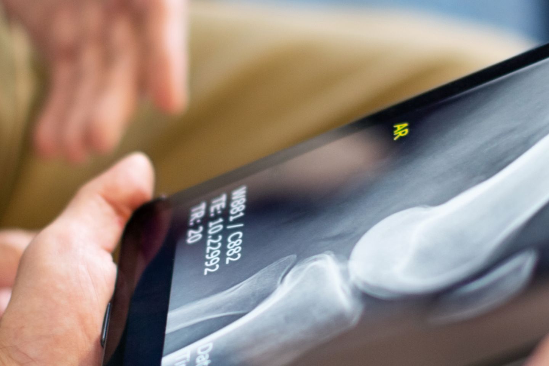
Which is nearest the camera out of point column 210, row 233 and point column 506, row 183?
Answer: Point column 506, row 183
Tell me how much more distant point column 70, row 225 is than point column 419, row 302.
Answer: About 6.5 cm
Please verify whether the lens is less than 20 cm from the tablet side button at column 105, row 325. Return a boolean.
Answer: False
